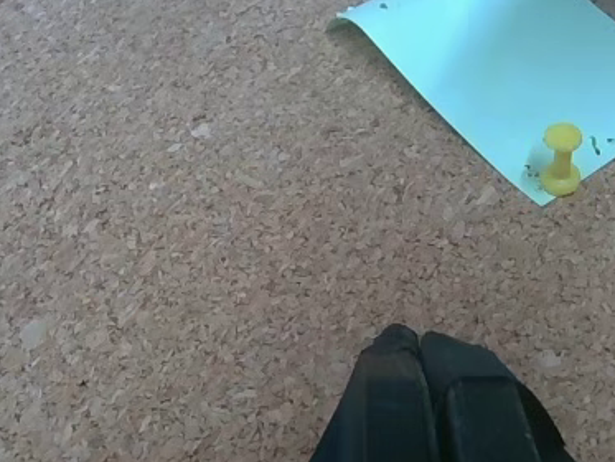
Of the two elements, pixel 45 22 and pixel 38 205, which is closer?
pixel 38 205

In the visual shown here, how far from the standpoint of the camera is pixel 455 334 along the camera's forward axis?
10.7cm

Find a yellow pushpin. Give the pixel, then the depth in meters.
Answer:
[561, 162], 0.121 meters

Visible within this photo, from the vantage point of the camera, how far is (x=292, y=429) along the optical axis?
10.0 cm

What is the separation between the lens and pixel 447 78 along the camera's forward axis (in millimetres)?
146

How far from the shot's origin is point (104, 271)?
4.83 inches

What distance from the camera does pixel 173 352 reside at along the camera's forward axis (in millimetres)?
111

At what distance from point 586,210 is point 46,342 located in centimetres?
10.1

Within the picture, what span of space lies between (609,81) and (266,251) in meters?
0.085

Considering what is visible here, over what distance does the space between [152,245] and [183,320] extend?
0.061ft

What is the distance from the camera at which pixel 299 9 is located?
167 mm

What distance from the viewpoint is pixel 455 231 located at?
120 millimetres

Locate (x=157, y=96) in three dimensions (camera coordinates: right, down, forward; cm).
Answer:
(-3.3, -2.9, 15.2)

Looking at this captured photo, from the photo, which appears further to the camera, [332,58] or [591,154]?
[332,58]

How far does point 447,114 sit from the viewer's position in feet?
0.456

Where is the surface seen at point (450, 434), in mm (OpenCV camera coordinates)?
(15, 21, 64)

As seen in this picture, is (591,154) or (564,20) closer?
(591,154)

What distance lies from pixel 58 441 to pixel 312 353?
0.043 m
